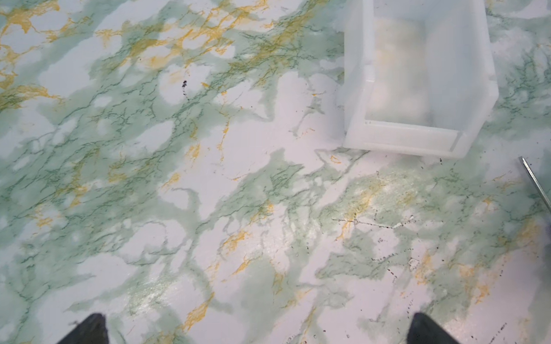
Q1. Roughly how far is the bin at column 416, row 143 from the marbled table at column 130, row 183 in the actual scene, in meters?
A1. 0.280 meters

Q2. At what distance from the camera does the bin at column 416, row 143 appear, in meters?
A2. 0.306 meters

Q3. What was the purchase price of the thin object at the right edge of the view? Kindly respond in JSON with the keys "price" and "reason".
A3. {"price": null, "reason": "The purchase price cannot be determined from a photograph."}

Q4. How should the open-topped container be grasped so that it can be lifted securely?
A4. Grip one side wall firmly.

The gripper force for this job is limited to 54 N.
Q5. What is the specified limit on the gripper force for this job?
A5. The gripper force is limited to 54 N.

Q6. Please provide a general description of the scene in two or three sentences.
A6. A white, open-topped container rests on a surface with a marbled pattern in white, green and yellow. A thin metallic rod is partly visible at the right edge, and dark gripper tips appear in the two lower corners. Much of the surface is otherwise clear, apart from a few small dark marks.

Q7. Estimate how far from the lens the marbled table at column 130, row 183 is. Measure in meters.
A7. 0.294 meters

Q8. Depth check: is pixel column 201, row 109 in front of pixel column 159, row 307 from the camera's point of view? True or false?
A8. false

